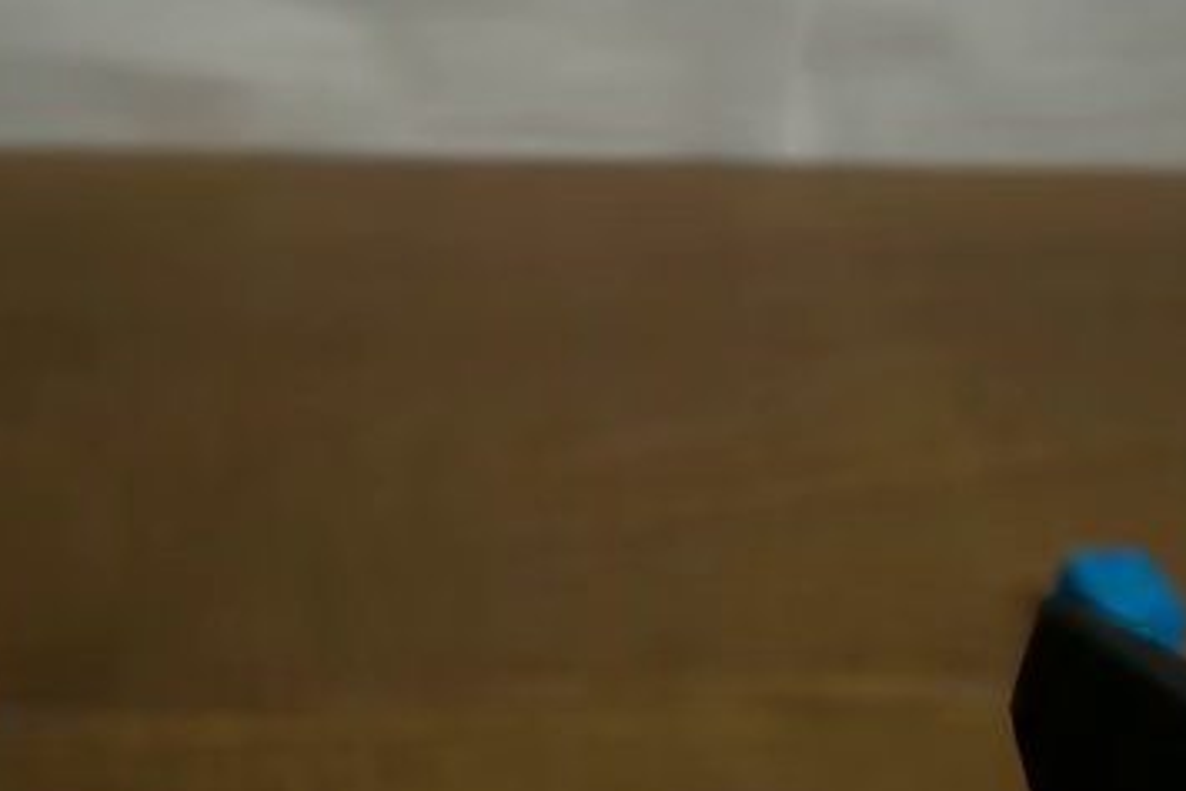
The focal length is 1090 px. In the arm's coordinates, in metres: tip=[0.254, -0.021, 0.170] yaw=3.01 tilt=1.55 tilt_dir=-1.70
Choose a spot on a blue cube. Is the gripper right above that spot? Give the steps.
Blue cube: pixel (1117, 592)
Spot straight below the gripper: below the image
Offset right in the image ~ 0.189 m
Offset up in the image ~ 0.185 m
Image right, in the arm's axes = (cos(yaw), sin(yaw)) = (cos(3.01), sin(3.01)) = (-0.991, 0.131)
Image up, in the arm's axes = (-sin(yaw), cos(yaw)) = (-0.131, -0.991)
Move = offset right * image right + offset up * image up = 0.189 * (-0.991, 0.131) + 0.185 * (-0.131, -0.991) = (-0.212, -0.159) m
Goal = tip + move = (0.254, -0.021) + (-0.212, -0.159) = (0.042, -0.180) m
Length of the move = sqrt((-0.212)**2 + (-0.159)**2) = 0.265 m
Lined up (within 0.02 m)? 0.265 >= 0.02, so no
